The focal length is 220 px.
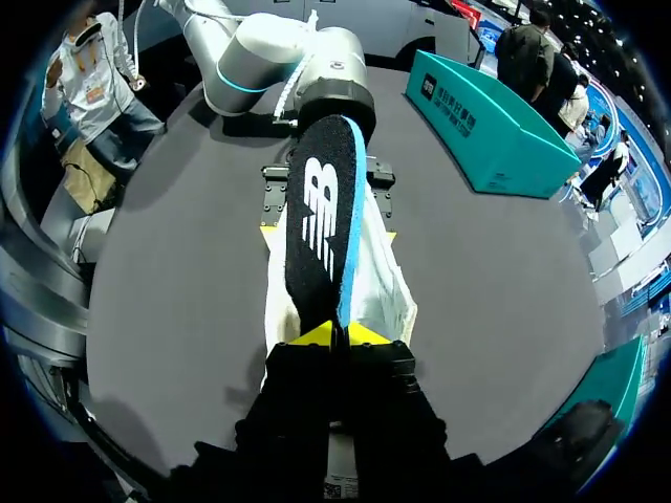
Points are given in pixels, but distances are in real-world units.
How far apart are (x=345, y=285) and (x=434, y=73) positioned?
1.598 ft

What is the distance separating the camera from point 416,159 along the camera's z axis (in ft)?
1.097

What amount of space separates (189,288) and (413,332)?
9.45 inches

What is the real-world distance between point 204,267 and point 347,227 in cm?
19.3

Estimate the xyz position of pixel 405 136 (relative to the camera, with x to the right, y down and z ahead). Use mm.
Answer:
(120, -195, 368)

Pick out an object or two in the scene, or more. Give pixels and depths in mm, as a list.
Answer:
- insole [319,219]: 114 mm

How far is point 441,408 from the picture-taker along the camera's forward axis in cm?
16.0

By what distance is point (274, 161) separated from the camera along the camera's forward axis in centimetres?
29.9

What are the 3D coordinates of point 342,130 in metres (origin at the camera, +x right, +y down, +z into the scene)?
(0.001, -0.054, 0.099)

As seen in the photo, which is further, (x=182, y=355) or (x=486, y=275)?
(x=486, y=275)

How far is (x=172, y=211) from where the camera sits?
0.241m

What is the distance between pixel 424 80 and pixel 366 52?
6.735 feet

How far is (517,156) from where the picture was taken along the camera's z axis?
0.782ft

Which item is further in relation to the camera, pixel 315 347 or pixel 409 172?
pixel 409 172

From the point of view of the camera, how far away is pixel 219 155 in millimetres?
300

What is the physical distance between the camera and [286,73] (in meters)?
0.242

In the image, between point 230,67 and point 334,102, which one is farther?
point 230,67

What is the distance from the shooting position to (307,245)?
0.406ft
